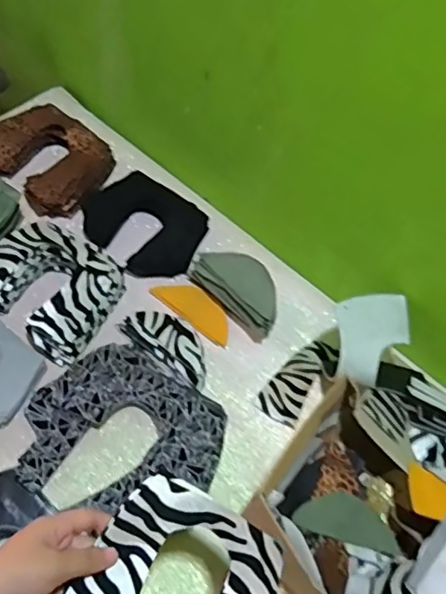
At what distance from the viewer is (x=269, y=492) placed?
1.609ft

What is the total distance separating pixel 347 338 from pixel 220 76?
326 millimetres

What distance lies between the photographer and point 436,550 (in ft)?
1.669

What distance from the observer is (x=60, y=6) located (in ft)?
2.579

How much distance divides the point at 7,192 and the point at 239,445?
41.0 centimetres

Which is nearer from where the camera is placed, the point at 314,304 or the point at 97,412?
the point at 97,412

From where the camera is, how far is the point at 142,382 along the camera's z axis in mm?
599

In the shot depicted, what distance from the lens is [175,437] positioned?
0.574 m

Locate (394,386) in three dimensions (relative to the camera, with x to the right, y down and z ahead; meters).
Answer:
(0.183, 0.100, 0.639)

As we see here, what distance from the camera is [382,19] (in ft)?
1.719

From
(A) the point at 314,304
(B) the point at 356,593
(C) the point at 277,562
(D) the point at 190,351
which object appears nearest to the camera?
(C) the point at 277,562

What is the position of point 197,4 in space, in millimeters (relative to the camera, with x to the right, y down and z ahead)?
(-31, -308, 630)

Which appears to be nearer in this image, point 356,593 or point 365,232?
point 356,593

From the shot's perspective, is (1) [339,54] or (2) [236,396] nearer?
(1) [339,54]

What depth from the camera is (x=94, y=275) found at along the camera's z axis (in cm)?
64.3

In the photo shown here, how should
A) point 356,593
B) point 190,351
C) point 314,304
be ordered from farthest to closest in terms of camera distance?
point 314,304 > point 190,351 > point 356,593

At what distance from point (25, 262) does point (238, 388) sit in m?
0.287

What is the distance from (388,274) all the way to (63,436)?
1.288ft

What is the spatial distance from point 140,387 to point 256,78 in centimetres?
35.2

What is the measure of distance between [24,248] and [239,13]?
33.8 centimetres

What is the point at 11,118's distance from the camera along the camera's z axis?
2.521 feet

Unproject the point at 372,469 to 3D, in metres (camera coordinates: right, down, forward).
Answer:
(0.155, 0.184, 0.610)

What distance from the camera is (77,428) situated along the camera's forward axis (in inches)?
22.63
